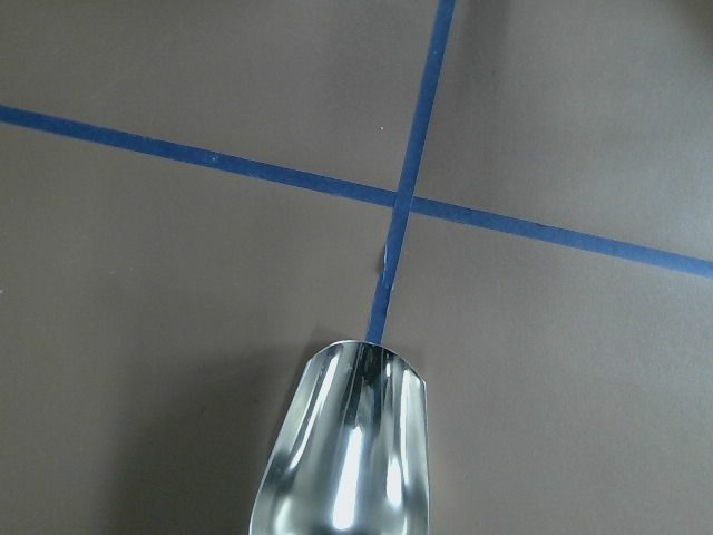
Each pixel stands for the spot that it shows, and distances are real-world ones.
How long would a straight line from the spot at pixel 612,347 to the spot at pixel 342,504 be? A rough figure will do. Don't use digits.
Nineteen centimetres

Report the depth value at the spot at pixel 515,38. A rough figure will do. Don't use digits.
Thirty-two centimetres

Tell me the distance between the camera and the spot at pixel 59,444. A rough figure will do. Don't use digits.
Thirty-one centimetres

What is the distance between the camera and the spot at pixel 657,352? A rough figure will do. Don't use digits.
Thirty-three centimetres

